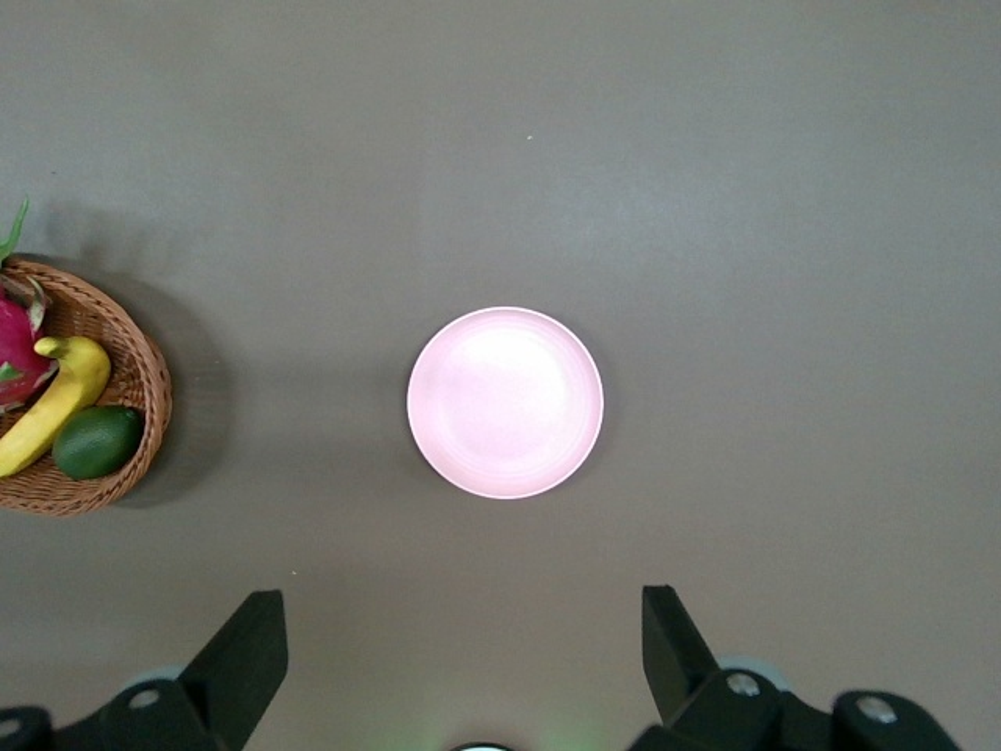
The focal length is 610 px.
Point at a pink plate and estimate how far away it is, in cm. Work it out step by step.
Position in the image: (505, 402)
Edges: (408, 389), (600, 416)
Size in the image = sqrt((600 - 408)^2 + (416 - 389)^2) = 194 px
Actual size ≈ 19.6 cm
Distance = focal length * actual size / size in the image = 610 * 19.6 / 194 = 61.6 cm
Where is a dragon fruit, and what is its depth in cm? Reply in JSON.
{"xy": [25, 368], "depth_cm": 56.5}
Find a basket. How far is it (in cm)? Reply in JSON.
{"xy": [82, 312], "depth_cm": 60.2}
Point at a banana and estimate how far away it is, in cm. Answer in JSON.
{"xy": [85, 366], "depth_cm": 57.7}
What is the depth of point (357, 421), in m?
0.642
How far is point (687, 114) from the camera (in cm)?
58.3
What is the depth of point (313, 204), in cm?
60.8
